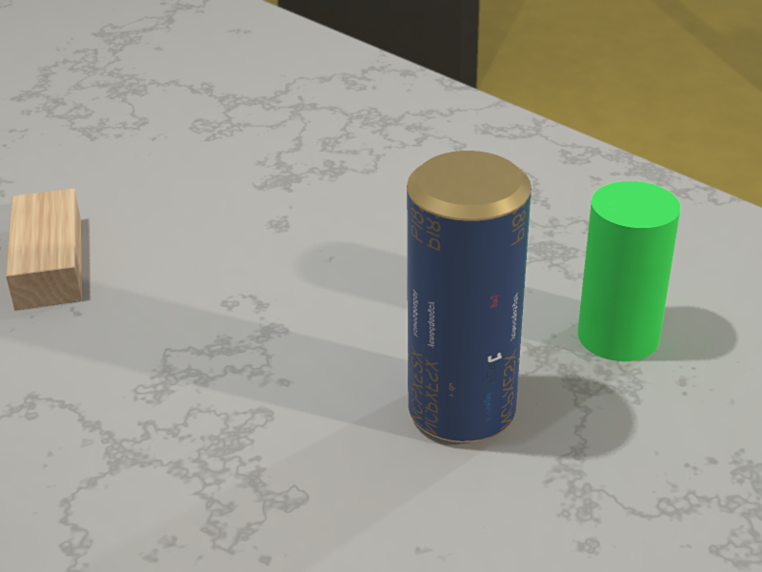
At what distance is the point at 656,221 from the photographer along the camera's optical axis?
1.833 ft

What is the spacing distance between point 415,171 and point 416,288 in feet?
0.169

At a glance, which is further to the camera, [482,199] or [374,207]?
[374,207]

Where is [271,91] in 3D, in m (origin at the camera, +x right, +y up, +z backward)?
(-0.080, 0.142, -0.857)

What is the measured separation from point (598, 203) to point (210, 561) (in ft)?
0.822

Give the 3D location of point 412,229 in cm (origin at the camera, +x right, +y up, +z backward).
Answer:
(1.4, 2.4, -49.9)

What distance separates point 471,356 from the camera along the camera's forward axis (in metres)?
0.520

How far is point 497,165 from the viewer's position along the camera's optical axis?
503 millimetres

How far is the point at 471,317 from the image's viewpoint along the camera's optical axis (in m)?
0.507

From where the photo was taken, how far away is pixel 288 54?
908 mm

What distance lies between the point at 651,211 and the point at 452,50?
200.1 centimetres

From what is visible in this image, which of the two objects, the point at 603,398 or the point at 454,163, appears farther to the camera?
the point at 603,398

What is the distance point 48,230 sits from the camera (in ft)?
2.195

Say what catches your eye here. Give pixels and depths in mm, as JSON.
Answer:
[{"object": "can", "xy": [466, 293], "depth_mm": 499}, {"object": "block", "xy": [45, 250], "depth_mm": 653}]

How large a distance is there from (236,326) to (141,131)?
0.783ft

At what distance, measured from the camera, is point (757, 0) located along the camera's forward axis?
2.979m

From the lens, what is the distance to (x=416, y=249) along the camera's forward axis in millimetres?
501

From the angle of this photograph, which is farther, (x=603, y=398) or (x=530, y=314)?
(x=530, y=314)
